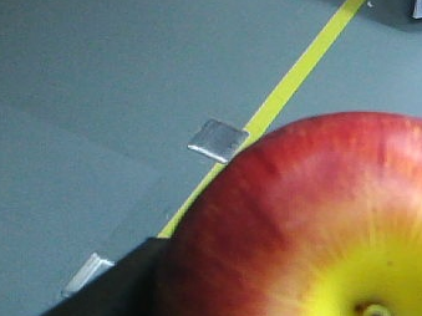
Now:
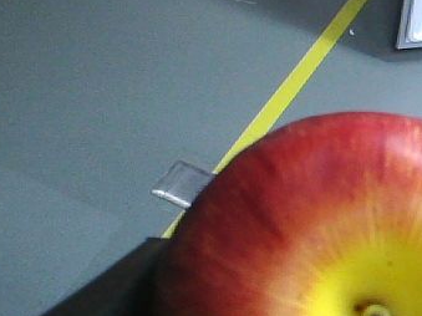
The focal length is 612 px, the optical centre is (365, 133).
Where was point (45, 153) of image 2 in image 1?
[84, 111]
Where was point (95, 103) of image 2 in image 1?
[128, 67]
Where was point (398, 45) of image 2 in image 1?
[415, 15]
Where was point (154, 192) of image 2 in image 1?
[190, 147]
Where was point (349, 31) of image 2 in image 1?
[367, 3]
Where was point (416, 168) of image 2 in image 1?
moved
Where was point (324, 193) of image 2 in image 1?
moved
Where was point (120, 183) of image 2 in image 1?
[155, 139]
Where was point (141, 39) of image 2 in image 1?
[169, 9]
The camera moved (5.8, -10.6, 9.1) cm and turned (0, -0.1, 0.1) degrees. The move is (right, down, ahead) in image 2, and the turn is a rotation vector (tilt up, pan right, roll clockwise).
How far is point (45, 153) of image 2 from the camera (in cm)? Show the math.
Match in image 1: (84, 111)
Lens distortion: small
Corrected for the turn = (84, 111) rotated by (0, 0.1, -0.1) degrees = (85, 112)
Parallax in y = 112 − 153 = -41 px
Pixels from centre = 112 − 133 = -21 px
Depth = (focal length × move down − pixels from centre × move ahead) / parallax = (612 × (-10.6) − (-21) × 9.1) / (-41) = (-6487.2 − (-191.1)) / (-41) = -6296.1 / (-41) = 153.6 cm
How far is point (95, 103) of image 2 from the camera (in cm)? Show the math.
Match in image 1: (128, 67)
Lens distortion: small
Corrected for the turn = (128, 67) rotated by (0, 0.1, -0.1) degrees = (129, 67)
Parallax in y = 67 − 103 = -36 px
Pixels from centre = 67 − 133 = -66 px
Depth = (focal length × move down − pixels from centre × move ahead) / parallax = (612 × (-10.6) − (-66) × 9.1) / (-36) = (-6487.2 − (-600.6)) / (-36) = -5886.6 / (-36) = 163.5 cm
